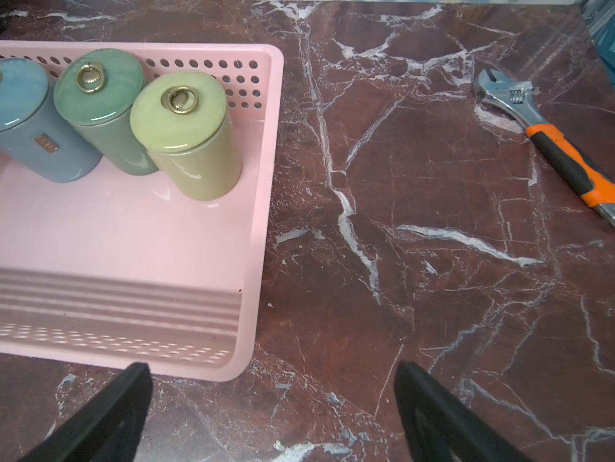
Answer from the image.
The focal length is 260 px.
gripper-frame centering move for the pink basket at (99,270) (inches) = left: 6.9, down: 2.5
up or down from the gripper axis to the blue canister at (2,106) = up
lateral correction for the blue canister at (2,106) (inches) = left: 9.0
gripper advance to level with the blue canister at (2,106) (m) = 0.173
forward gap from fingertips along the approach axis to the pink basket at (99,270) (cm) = 15.1
